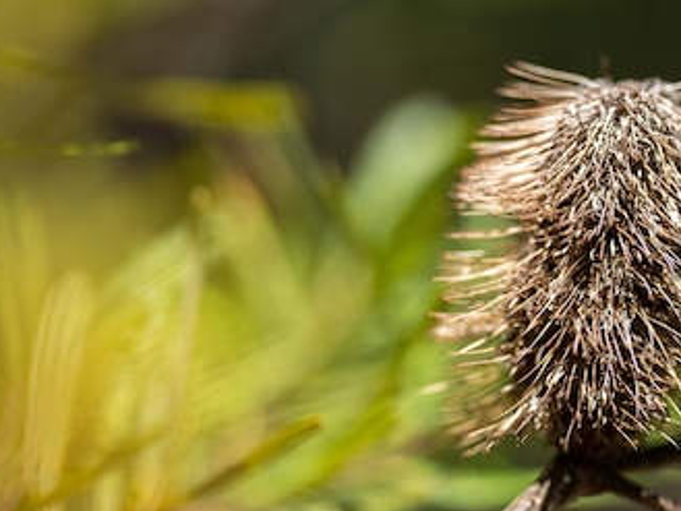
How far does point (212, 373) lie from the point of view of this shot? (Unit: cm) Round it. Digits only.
54

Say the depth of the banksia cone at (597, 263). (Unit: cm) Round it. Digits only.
39

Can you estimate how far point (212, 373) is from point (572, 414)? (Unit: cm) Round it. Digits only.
17

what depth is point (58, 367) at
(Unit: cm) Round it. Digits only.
48

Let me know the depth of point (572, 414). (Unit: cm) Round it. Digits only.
39

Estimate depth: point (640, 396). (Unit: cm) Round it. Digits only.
38

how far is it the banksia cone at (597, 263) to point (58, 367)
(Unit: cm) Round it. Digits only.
15

